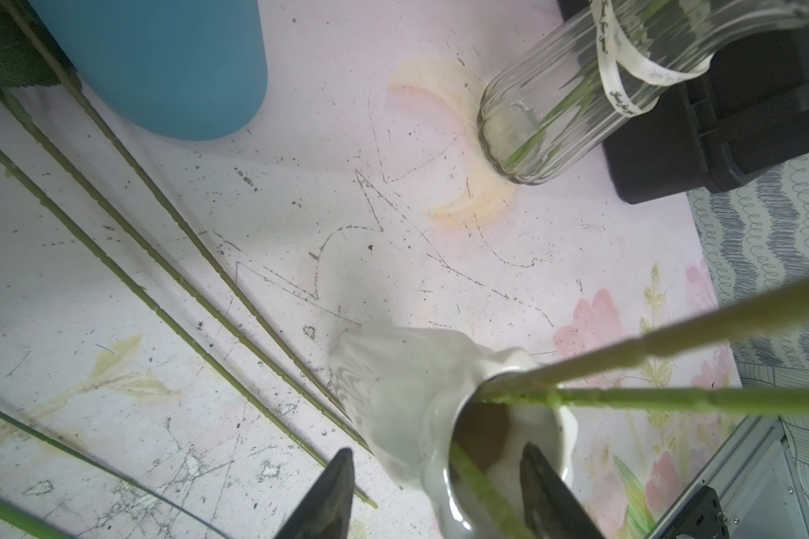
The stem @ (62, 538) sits 23.1 centimeters from the gripper's fingertips.
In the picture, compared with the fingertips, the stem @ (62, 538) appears lower.
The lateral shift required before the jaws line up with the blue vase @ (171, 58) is 12.3 centimeters to the left.
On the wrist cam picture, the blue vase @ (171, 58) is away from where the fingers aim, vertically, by 10.6 centimeters up.
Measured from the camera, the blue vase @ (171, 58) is 15.1 centimeters away.
